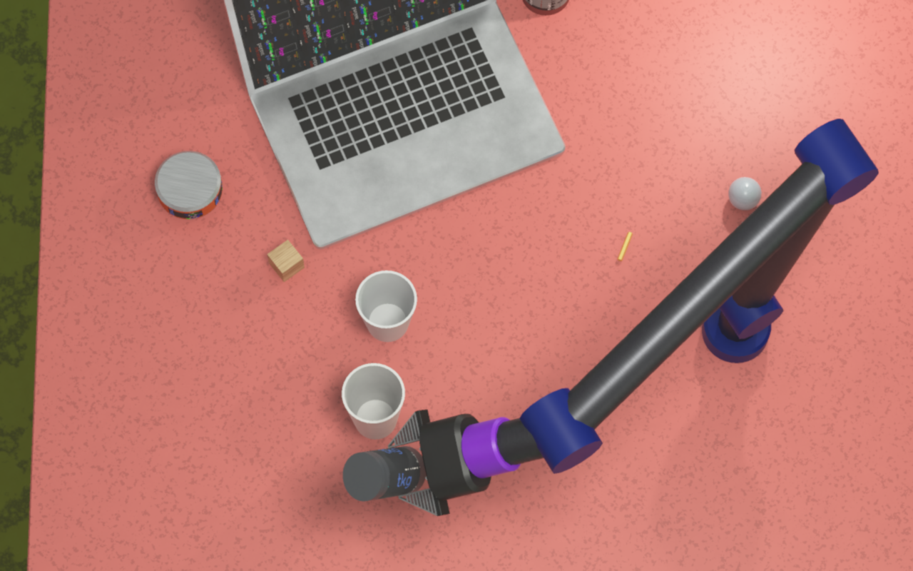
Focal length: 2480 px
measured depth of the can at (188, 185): 3.19 m
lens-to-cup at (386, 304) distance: 3.16 m
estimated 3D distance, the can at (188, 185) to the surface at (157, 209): 0.06 m
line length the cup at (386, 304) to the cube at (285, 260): 0.14 m
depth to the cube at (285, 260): 3.15 m
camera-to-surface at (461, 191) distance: 3.21 m
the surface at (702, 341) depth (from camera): 3.15 m
